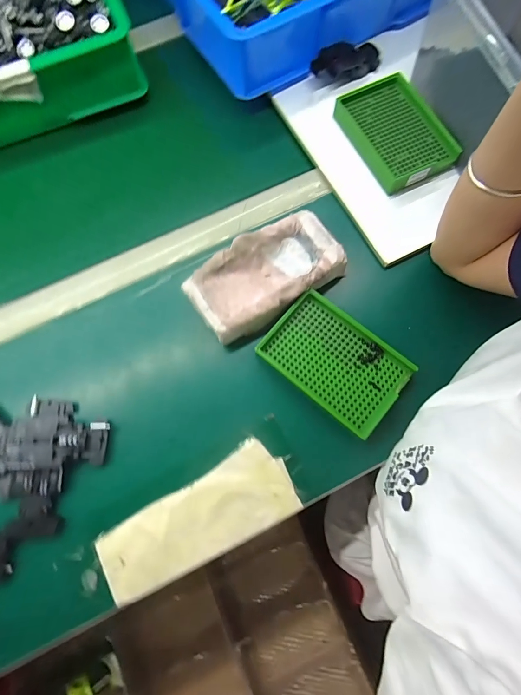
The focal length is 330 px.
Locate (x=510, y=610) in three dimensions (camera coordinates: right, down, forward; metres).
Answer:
(0.101, 0.106, 0.132)

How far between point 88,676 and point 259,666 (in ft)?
0.789

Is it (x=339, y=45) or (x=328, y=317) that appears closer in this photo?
(x=328, y=317)

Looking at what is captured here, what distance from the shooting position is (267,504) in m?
0.314

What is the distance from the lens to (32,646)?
0.950ft

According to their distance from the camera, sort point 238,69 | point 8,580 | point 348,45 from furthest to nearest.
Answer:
point 348,45 > point 238,69 > point 8,580

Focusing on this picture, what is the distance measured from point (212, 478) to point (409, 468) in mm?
182

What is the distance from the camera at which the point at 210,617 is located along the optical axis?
0.501 metres

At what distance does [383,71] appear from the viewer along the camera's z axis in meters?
0.430

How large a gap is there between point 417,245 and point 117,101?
1.448ft

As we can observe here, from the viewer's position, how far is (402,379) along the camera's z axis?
0.329 m

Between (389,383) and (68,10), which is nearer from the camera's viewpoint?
(389,383)

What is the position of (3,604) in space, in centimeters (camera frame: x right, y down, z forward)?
(-23.3, 23.3, 29.6)

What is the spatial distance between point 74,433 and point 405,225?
1.439ft

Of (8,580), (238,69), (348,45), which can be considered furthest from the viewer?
(348,45)

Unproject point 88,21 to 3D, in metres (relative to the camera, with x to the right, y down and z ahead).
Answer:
(-0.218, -0.415, 0.416)

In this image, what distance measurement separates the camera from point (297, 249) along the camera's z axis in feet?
1.202

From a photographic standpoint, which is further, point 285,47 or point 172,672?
point 172,672

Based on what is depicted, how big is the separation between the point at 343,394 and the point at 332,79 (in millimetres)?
400

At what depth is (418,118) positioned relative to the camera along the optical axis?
1.306 feet

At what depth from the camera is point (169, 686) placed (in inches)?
18.26

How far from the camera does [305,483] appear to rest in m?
0.318

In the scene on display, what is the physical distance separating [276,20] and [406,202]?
24.2 cm
